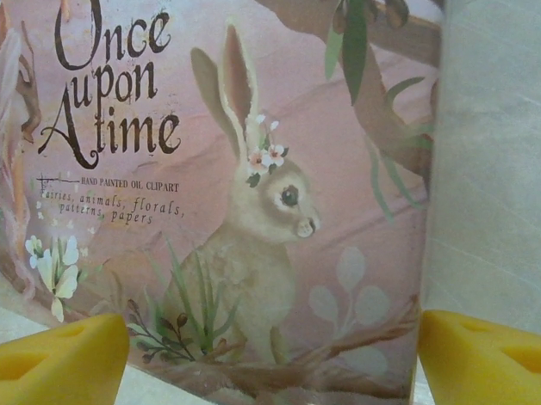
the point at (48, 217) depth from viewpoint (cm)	12.5
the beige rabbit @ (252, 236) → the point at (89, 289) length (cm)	7.1
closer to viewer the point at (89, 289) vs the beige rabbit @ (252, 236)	beige rabbit @ (252, 236)
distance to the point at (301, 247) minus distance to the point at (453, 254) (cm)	-6.1
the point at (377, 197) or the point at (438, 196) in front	point at (377, 197)
